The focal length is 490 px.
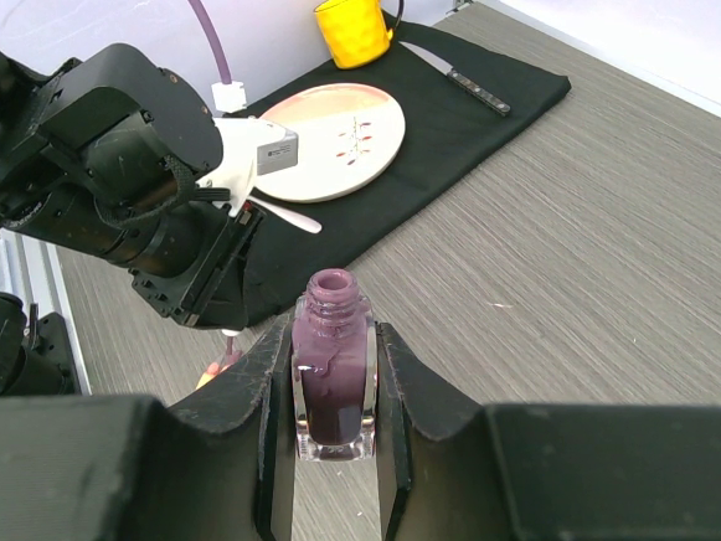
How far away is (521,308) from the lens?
0.438 metres

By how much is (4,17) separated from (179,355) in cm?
41.2

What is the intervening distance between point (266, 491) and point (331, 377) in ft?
0.129

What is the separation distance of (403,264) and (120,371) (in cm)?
30.8

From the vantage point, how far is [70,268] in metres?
0.588

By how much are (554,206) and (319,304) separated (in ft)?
1.428

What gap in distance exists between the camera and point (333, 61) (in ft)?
2.363

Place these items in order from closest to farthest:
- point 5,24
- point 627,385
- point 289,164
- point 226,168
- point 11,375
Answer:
point 226,168 < point 289,164 < point 627,385 < point 11,375 < point 5,24

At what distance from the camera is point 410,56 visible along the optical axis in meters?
0.671

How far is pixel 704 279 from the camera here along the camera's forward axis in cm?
41.8

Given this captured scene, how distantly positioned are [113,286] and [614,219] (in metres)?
0.543

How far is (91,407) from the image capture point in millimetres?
33

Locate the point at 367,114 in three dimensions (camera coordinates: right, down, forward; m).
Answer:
(0.009, -0.196, 0.615)

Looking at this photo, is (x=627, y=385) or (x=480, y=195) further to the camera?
(x=480, y=195)

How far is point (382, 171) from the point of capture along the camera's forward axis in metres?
0.558

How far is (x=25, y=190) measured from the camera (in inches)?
9.37

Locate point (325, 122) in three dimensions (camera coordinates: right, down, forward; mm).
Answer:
(-45, -191, 625)

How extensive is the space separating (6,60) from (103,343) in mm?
345

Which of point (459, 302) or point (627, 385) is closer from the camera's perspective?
point (627, 385)

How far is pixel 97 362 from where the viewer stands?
19.63 inches

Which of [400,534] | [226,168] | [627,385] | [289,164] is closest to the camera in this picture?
[400,534]

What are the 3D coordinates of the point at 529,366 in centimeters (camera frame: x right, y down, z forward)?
(14.0, 8.0, 40.6)
